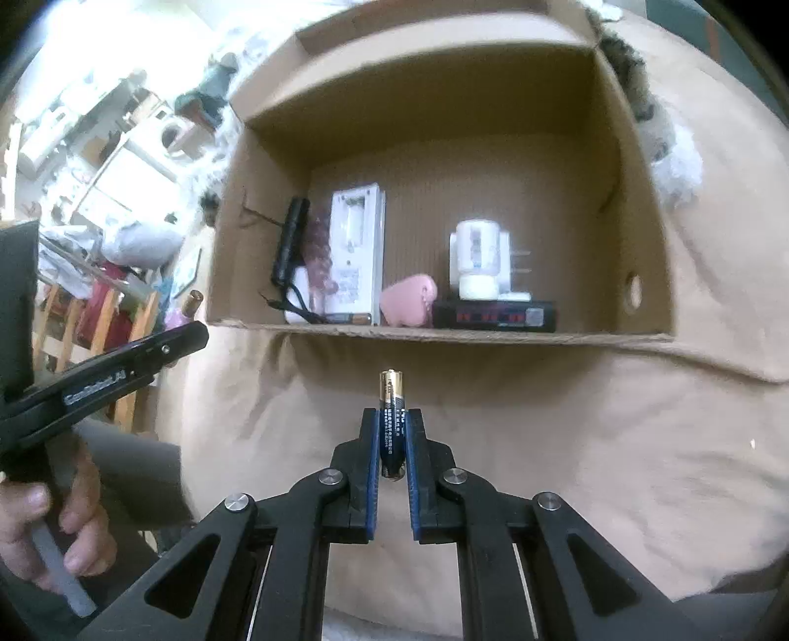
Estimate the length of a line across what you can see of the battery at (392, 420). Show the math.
Physical size ≈ 4.4 cm
Opposite edges: (392, 369), (392, 479)
Apparent size = 479 − 369 = 110 px
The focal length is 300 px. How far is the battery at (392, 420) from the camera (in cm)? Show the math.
Depth = focal length × physical size ÷ apparent size = 300 × 4.4 ÷ 110 = 12.0 cm
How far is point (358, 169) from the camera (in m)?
0.263
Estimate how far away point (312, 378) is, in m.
0.250
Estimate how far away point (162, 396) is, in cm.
110.3
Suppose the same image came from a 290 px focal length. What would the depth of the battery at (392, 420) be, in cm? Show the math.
Depth = focal length × physical size ÷ apparent size = 290 × 4.4 ÷ 110 = 11.6 cm
